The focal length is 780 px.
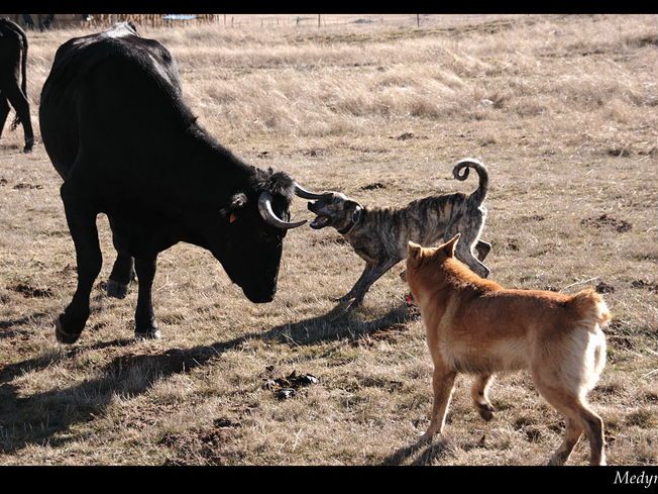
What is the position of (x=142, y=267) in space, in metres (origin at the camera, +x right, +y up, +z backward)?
(-1.64, -0.18, -6.89)

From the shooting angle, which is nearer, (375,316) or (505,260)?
(375,316)

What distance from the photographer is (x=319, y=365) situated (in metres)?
6.11

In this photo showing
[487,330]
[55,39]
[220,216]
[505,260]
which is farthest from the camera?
[55,39]

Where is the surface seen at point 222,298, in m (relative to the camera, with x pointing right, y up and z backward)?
(-1.05, -0.51, -7.68)

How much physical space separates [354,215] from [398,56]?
17.0 meters

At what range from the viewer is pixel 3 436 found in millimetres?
5058

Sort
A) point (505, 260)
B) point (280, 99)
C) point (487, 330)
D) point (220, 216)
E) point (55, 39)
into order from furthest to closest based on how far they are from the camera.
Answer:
point (55, 39)
point (280, 99)
point (505, 260)
point (220, 216)
point (487, 330)

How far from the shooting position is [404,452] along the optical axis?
472cm

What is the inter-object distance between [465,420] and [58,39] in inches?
1045

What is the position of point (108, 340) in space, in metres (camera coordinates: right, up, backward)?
(-1.92, -0.82, -6.78)

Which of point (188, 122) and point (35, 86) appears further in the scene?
point (35, 86)

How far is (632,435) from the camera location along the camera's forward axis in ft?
15.5

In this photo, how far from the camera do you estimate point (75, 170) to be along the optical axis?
21.1 ft

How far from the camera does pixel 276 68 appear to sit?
22939 mm

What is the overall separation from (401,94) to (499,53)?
316 inches

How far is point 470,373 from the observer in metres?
4.67

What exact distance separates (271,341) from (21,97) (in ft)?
37.0

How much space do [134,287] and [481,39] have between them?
22.4m

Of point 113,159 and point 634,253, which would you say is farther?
point 634,253

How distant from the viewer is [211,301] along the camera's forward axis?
7.59 m

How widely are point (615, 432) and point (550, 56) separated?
2177 centimetres

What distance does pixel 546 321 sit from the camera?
416 cm
